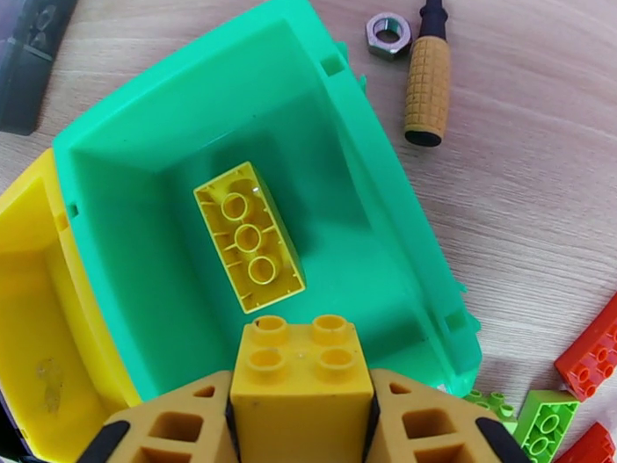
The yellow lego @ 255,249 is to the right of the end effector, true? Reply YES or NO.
NO
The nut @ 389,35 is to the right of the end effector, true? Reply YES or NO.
YES
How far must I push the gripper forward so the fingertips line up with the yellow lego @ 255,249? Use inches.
3.1 inches
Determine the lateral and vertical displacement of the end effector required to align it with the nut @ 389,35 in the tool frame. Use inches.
right by 2.0 inches, up by 3.3 inches
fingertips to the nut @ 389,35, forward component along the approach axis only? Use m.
0.149 metres
